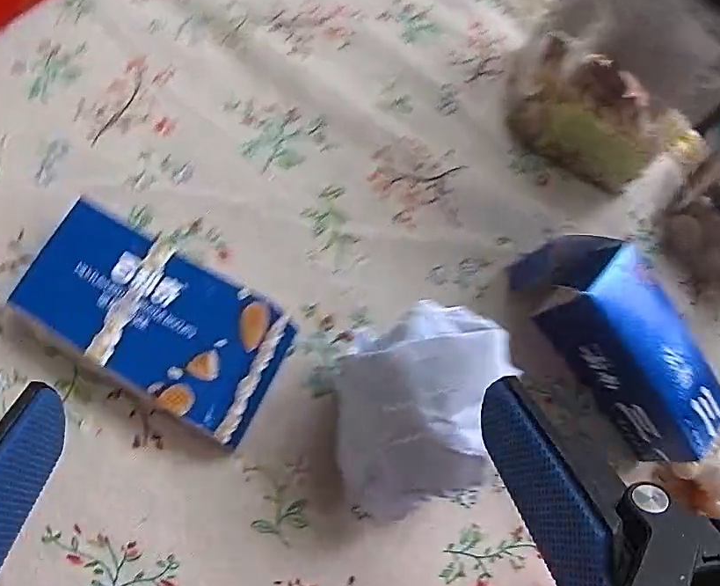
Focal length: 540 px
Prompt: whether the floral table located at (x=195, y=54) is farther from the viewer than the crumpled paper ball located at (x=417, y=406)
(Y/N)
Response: Y.

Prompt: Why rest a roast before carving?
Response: Resting lets the juices settle back into the meat so fewer run out when it is cut.

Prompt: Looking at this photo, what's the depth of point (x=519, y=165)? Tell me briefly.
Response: About 0.291 metres from the camera.

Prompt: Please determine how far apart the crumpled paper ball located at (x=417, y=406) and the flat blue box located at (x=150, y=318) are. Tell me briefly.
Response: Around 0.101 metres, point to point.

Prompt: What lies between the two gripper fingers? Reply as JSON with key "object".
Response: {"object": "crumpled white paper"}

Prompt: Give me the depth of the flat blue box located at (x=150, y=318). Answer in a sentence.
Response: Its depth is about 0.189 metres.

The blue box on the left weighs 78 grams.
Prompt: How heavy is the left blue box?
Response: 78 grams

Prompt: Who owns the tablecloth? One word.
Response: Unknown

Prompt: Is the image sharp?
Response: No, it looks somewhat blurry, especially toward the top right.

